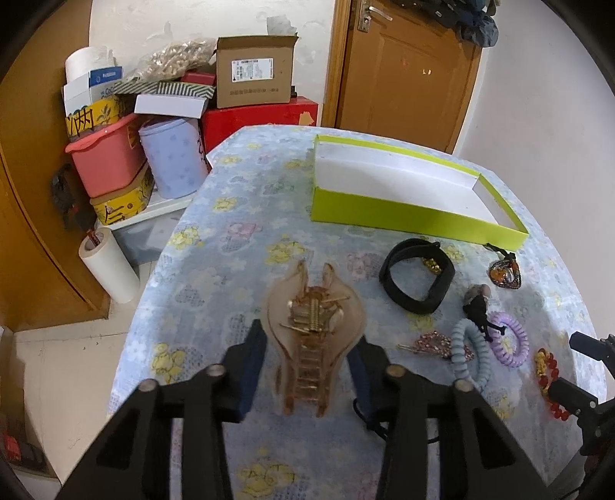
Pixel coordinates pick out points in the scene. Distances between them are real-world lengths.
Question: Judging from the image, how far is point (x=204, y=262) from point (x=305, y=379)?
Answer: Around 0.120 metres

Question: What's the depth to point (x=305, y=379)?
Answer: Around 0.091 metres

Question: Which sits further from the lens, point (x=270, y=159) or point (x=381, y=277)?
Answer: Point (x=270, y=159)

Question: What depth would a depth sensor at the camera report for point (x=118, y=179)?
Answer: Around 0.514 metres

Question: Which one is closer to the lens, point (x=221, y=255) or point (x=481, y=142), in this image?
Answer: Point (x=221, y=255)

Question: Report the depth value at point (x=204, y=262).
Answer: Around 0.169 metres

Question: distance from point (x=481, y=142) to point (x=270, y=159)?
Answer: Around 1.459 metres

